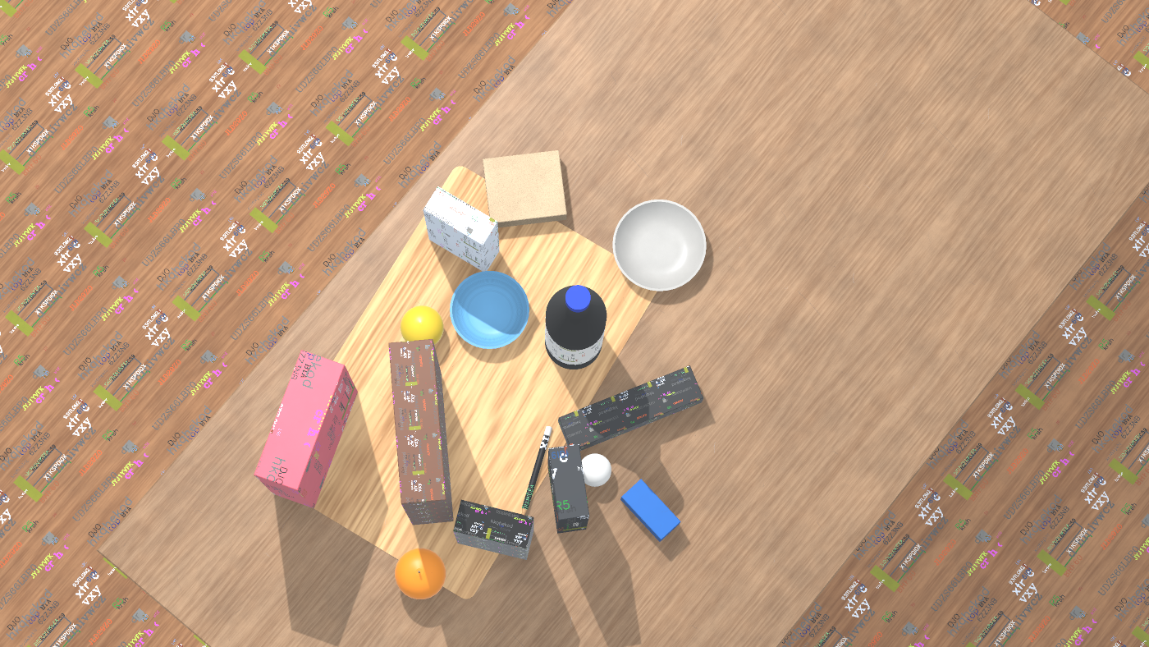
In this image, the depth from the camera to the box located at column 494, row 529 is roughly 2.8 meters.
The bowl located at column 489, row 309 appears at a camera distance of 3.0 meters.
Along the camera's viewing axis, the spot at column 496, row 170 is 3.0 meters out.
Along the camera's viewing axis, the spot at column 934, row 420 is 3.0 meters out.
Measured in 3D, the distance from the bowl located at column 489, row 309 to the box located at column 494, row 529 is 0.4 meters.
